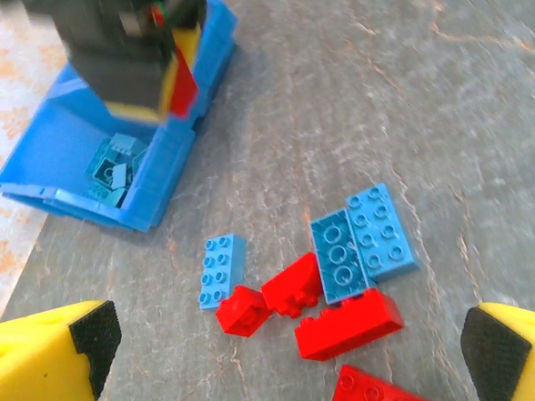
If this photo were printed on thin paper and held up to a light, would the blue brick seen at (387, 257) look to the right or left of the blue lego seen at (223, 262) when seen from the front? right
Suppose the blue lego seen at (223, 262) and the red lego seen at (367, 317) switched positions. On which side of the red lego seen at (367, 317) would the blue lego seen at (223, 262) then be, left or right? right
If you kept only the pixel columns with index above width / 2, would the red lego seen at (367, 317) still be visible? yes
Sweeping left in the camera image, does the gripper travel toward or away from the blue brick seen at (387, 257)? away from
